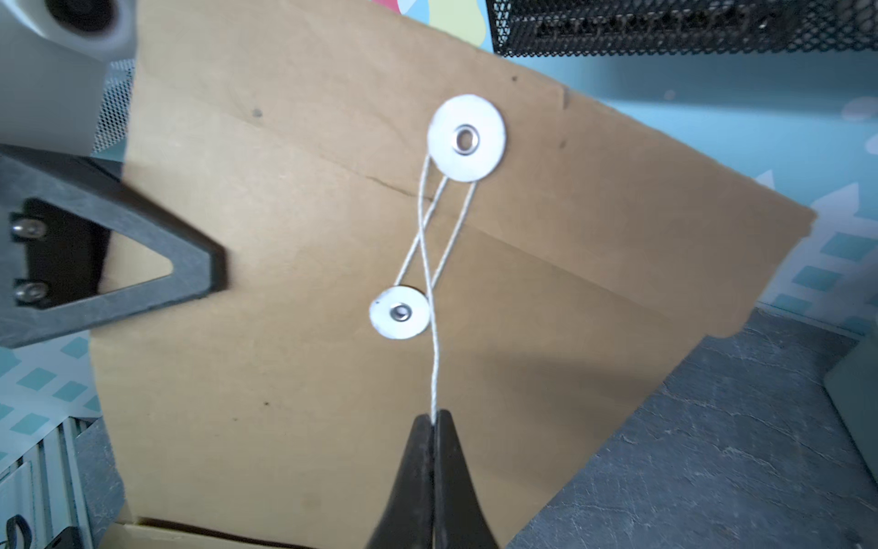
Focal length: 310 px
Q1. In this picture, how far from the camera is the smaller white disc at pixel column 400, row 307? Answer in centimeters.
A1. 11.7 centimeters

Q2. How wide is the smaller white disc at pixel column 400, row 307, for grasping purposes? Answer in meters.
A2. 0.023 meters

